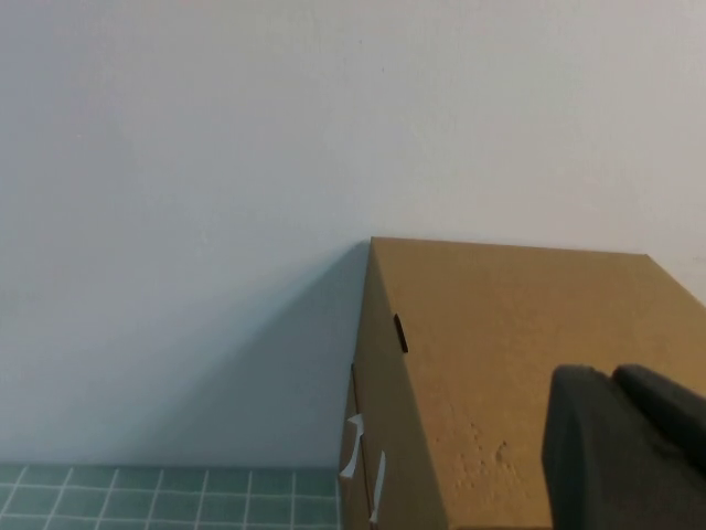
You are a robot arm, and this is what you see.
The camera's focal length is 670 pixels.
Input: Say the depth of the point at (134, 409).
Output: 27.7 in.
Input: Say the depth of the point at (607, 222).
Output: 24.7 in.
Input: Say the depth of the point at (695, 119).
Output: 23.2 in.
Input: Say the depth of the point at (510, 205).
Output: 24.2 in.
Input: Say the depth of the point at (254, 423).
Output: 28.2 in.
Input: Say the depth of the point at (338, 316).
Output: 26.2 in.
